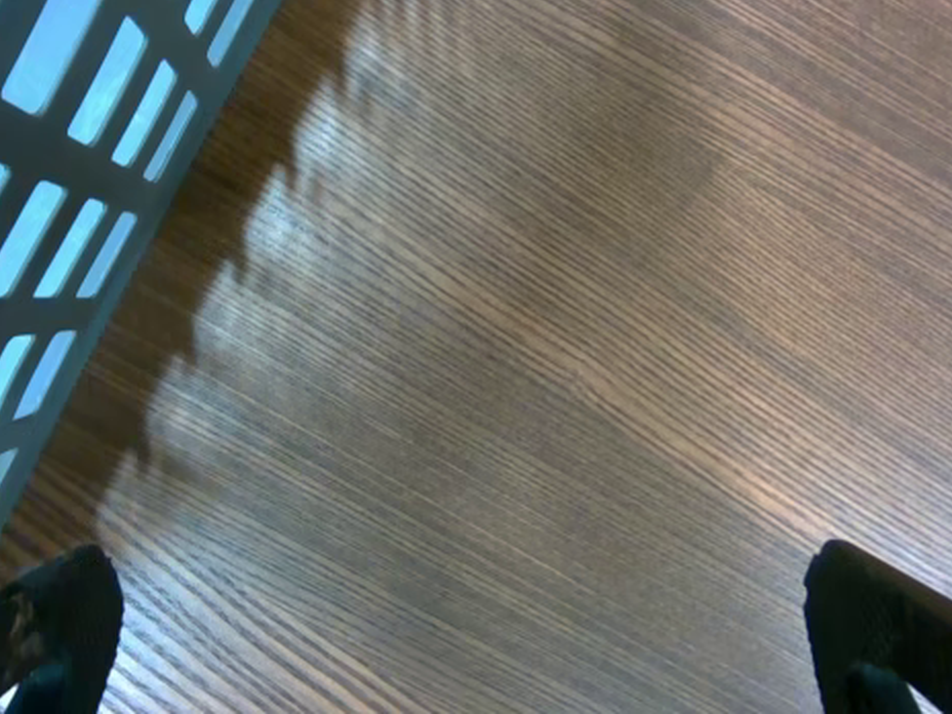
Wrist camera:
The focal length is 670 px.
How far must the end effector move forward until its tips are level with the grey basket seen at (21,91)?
Roughly 6.9 cm ahead of the tips.

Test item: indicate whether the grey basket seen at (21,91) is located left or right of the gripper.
My answer: left.

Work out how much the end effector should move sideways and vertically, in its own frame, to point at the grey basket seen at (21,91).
It's 8.8 cm to the left and 6.0 cm up.

